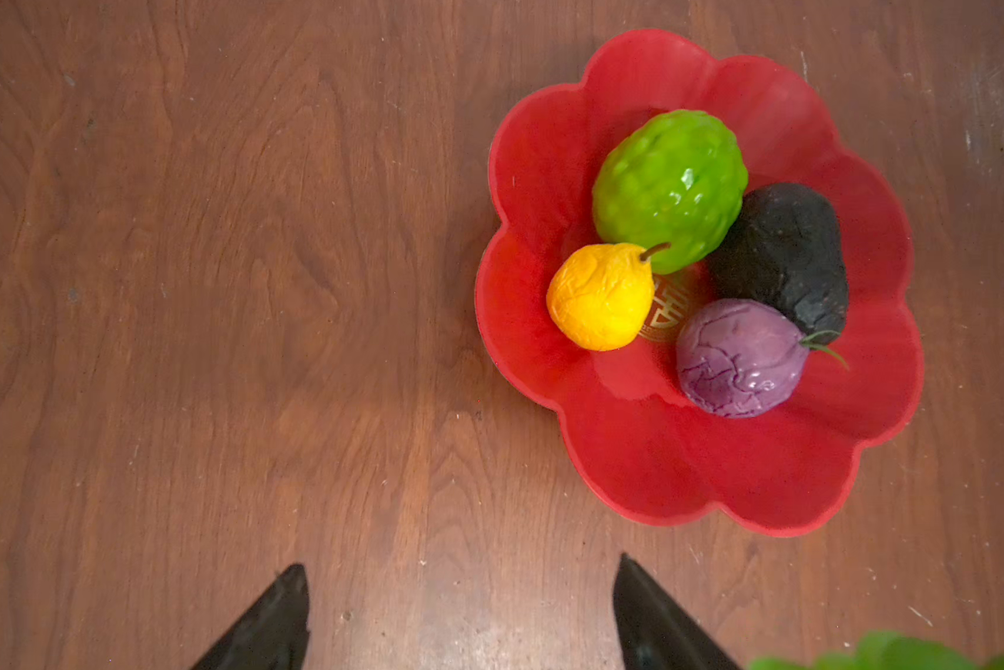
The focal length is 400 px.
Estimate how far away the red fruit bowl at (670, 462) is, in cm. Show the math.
Real size ≈ 23.7 cm
Opposite edges: (547, 87), (852, 482)
Apparent size = √((852 − 547)² + (482 − 87)²) = 499 px
Depth = focal length × real size ÷ apparent size = 400 × 23.7 ÷ 499 = 19.0 cm
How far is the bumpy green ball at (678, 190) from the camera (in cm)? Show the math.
Real size ≈ 7.0 cm
Opposite edges: (613, 150), (732, 223)
Apparent size = √((732 − 613)² + (223 − 150)²) = 140 px
Depth = focal length × real size ÷ apparent size = 400 × 7.0 ÷ 140 = 20.0 cm
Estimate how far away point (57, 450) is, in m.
0.19
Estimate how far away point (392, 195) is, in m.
0.23
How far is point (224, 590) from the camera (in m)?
0.19
